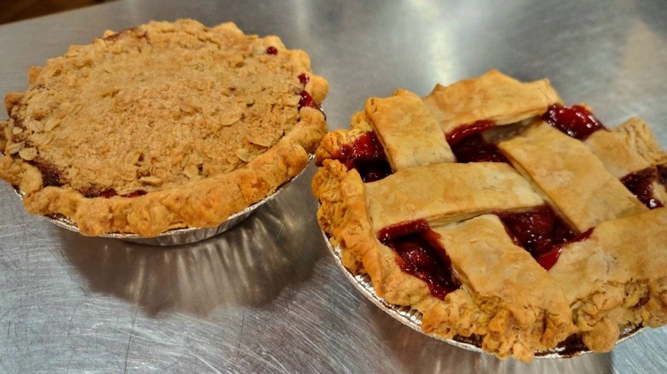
Q1. How far off is the aluminum pie pan at [458, 341] from whoever took this picture? No need to be exact. Tell me briefly.
A1. The aluminum pie pan at [458, 341] is at a depth of 48 centimetres.

Q2. Give the depth of the spot at [213, 38] relative to the camera. No need to be exact. Tell me briefly.
A2. In this image, the depth of the spot at [213, 38] is roughly 68 centimetres.

Q3. From the camera's point of view, is the spot at [439, 308] more than 70 centimetres away?
A3. no

Q4. Camera distance of the spot at [361, 137]? No need to be exact. Tell me briefly.
A4. The estimated depth of the spot at [361, 137] from the camera is 56 centimetres.

